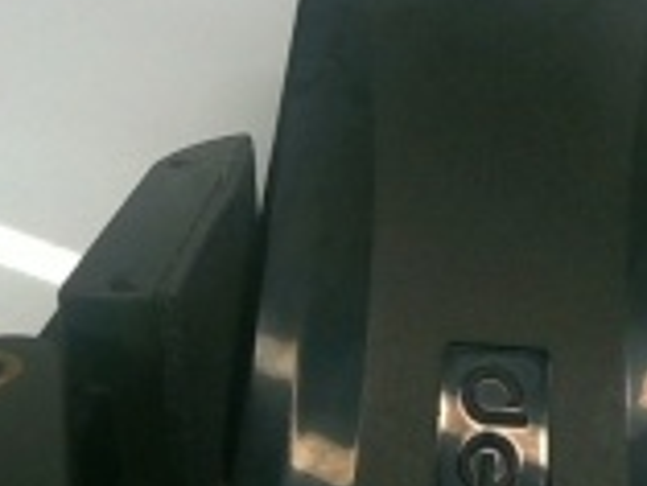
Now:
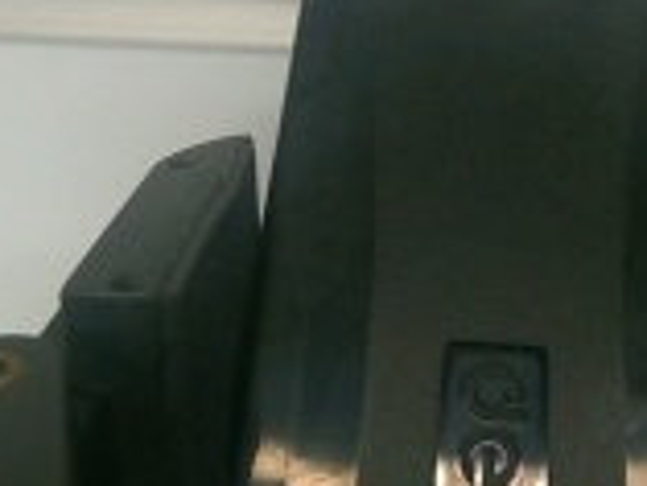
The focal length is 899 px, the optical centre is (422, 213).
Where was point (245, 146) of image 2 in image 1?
on the gripper
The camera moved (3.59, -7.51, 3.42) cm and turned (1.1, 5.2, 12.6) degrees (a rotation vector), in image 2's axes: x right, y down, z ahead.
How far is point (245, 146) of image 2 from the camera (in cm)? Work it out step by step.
Same point in image 1: it moves with the camera, so can't triangulate
Estimated depth ≈ 9.9 cm
